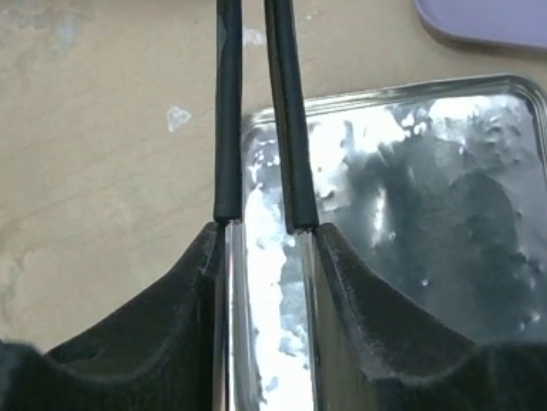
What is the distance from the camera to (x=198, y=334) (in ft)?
0.282

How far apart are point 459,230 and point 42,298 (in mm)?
264

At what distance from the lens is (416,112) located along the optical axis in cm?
35.6

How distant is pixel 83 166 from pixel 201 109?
89 mm

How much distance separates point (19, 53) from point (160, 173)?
0.475ft

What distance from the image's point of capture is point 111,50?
417 millimetres

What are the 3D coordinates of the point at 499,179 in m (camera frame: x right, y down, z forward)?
(0.125, -0.015, 0.340)

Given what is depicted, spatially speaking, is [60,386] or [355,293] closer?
[60,386]

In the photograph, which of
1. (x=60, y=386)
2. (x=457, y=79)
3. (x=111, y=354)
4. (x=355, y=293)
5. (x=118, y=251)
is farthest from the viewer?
(x=118, y=251)

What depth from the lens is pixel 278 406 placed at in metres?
0.353

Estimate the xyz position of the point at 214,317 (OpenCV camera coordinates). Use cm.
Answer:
(-1.0, 1.8, 10.1)

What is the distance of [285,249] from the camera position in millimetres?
365

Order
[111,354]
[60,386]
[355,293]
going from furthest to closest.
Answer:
1. [355,293]
2. [111,354]
3. [60,386]

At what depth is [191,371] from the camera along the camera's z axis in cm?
7.8

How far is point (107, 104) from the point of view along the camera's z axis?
1.352 ft

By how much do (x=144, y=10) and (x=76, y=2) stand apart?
0.179ft

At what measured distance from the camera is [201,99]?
0.396 meters

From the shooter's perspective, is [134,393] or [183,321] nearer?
[134,393]

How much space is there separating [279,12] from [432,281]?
0.792 ft

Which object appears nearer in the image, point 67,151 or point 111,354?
point 111,354

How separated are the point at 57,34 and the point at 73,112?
60mm

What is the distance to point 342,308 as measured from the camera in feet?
0.302

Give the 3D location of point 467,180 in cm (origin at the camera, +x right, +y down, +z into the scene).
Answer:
(10.9, -1.4, 34.5)
